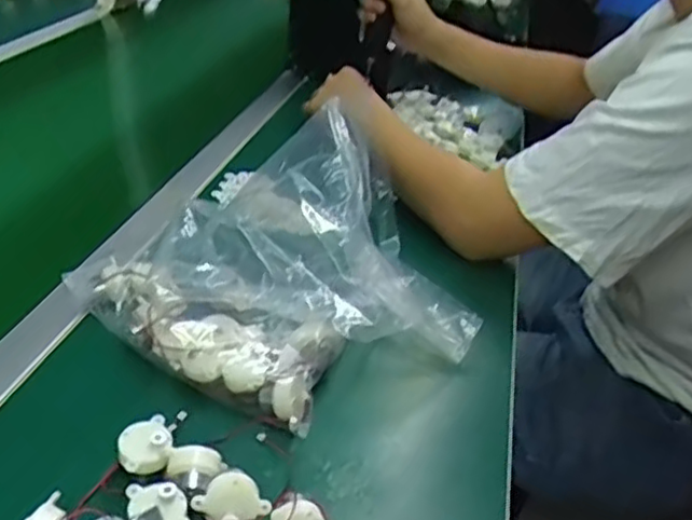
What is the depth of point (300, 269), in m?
0.511
